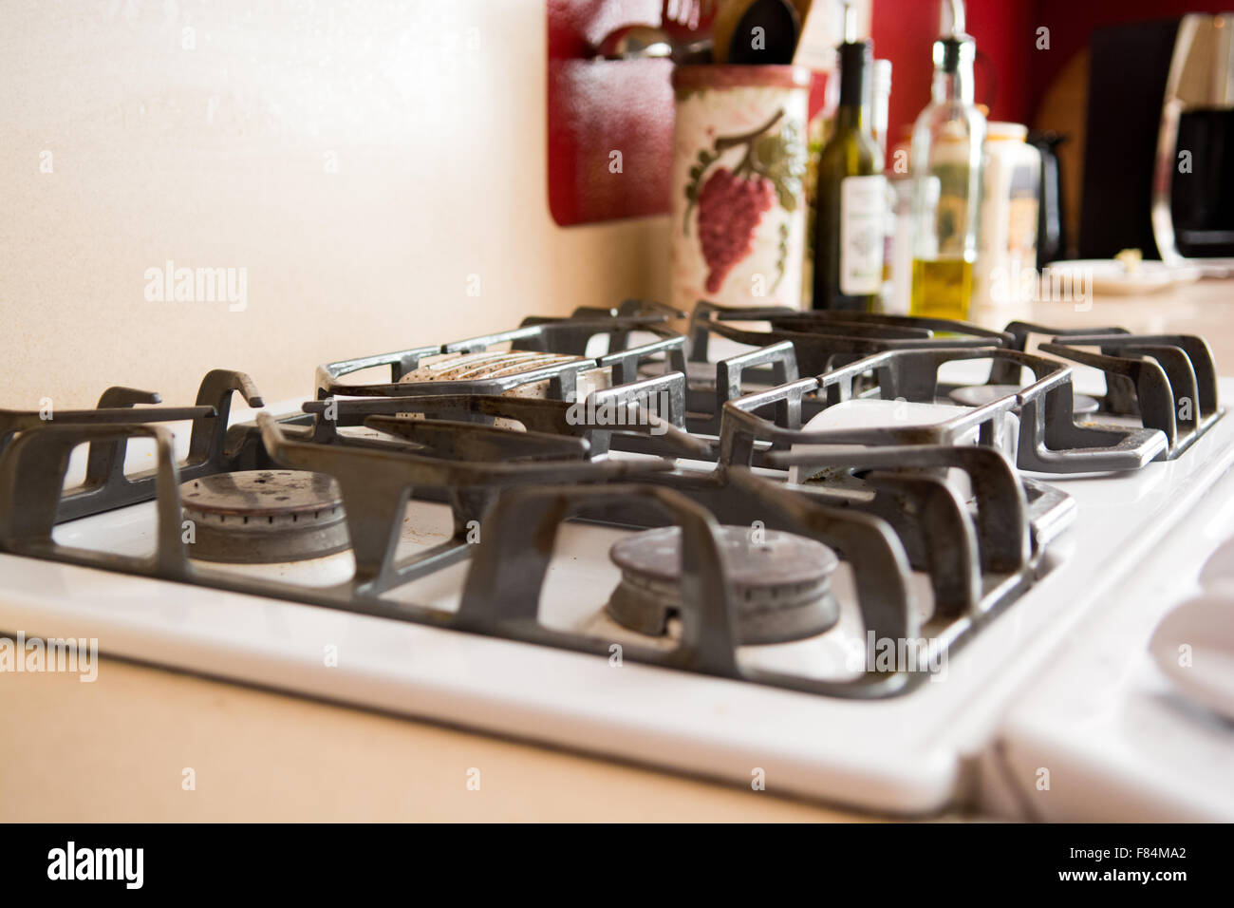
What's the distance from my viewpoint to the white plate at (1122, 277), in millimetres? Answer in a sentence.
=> The white plate at (1122, 277) is at a depth of 2152 mm.
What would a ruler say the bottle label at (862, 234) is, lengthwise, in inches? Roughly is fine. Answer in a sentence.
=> The longest measurement of the bottle label at (862, 234) is around 4 in.
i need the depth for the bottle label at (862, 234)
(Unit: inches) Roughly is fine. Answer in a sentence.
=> The bottle label at (862, 234) sits 64 in from the camera.
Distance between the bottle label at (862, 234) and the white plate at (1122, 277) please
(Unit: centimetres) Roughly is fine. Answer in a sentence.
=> The real-world distance between the bottle label at (862, 234) and the white plate at (1122, 277) is approximately 64 cm.
